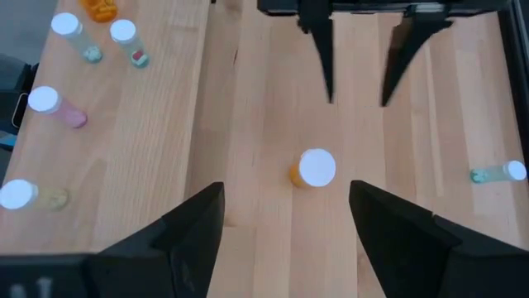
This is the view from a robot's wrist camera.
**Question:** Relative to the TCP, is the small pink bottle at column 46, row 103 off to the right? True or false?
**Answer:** False

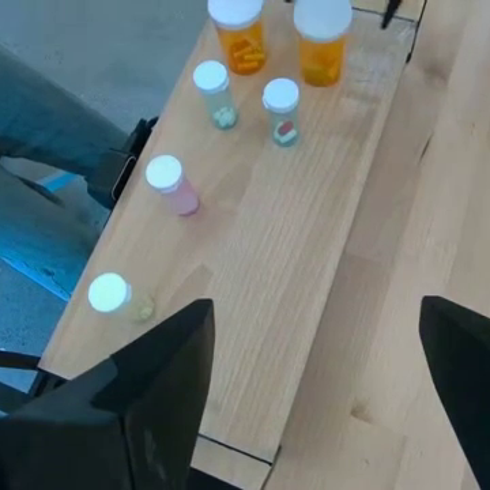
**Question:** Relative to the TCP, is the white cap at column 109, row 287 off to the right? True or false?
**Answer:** False

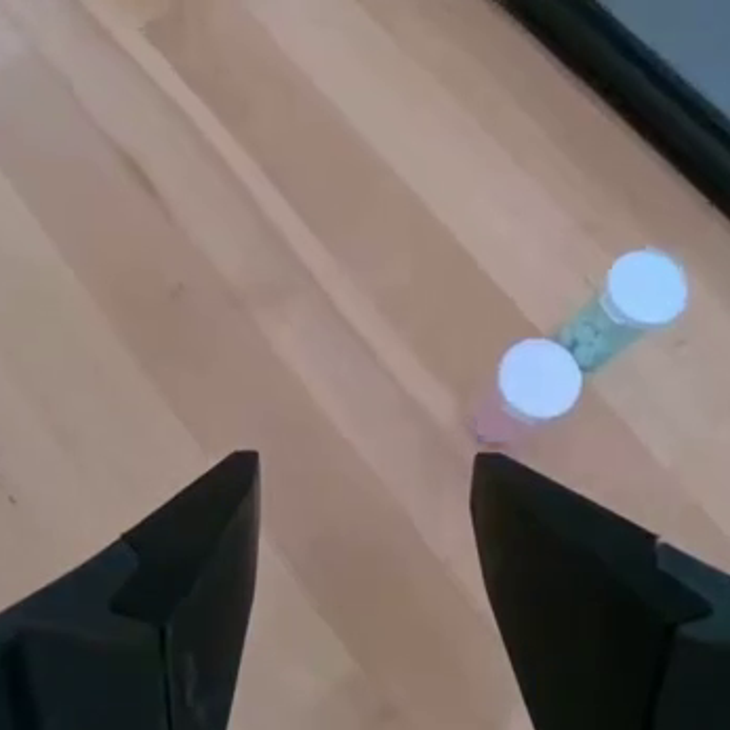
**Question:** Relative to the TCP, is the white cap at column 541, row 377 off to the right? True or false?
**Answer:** True

